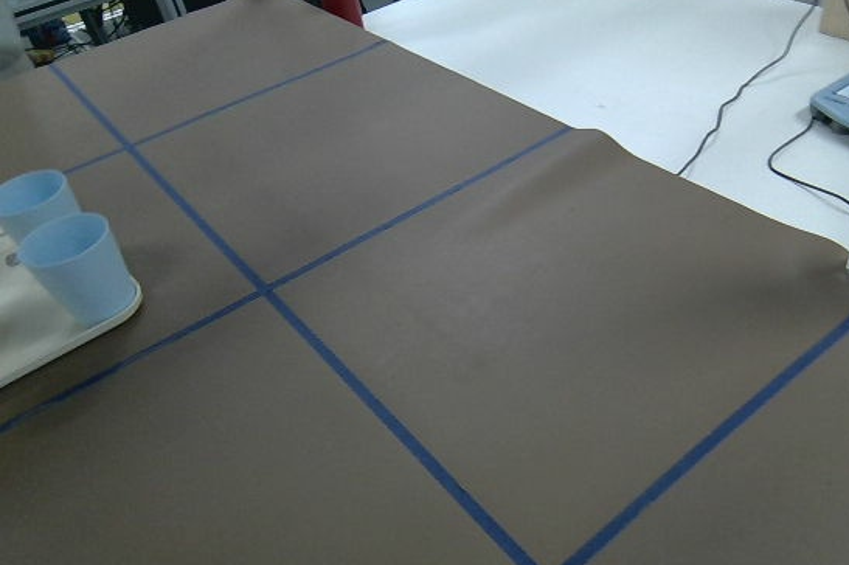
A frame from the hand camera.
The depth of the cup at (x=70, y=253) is 0.657 meters.
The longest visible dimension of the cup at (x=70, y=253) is 0.101 meters.
